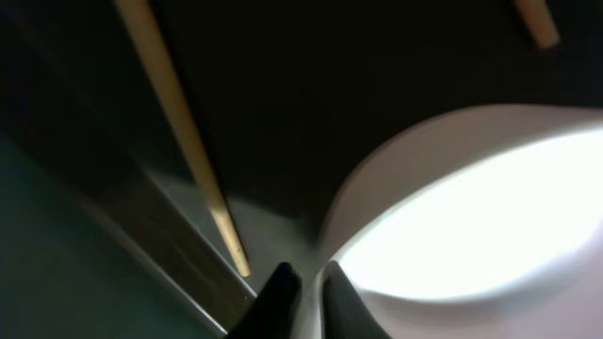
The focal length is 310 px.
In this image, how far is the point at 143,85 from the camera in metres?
0.09

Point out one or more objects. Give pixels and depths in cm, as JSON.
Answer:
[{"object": "white bowl", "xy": [471, 207], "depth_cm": 10.6}]

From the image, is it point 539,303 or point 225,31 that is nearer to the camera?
point 225,31

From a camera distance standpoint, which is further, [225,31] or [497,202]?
[497,202]

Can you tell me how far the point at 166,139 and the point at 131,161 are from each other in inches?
0.61

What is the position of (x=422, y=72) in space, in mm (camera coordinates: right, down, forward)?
(34, -28, 87)

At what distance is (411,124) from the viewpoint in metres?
0.09

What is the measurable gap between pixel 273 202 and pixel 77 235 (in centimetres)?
7.0

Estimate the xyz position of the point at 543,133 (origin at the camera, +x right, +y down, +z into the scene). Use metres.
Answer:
(0.074, -0.011, 0.094)

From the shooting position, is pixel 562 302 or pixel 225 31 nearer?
pixel 225 31

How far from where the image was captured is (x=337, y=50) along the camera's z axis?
0.08 meters

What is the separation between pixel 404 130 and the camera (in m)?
0.10

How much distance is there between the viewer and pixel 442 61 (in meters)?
0.09

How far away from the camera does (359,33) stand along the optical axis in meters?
0.08

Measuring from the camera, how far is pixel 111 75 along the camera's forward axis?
8.8 cm

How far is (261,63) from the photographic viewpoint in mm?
86

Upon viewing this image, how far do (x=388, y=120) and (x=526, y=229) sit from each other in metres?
0.07

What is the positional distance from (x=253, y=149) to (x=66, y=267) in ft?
0.25
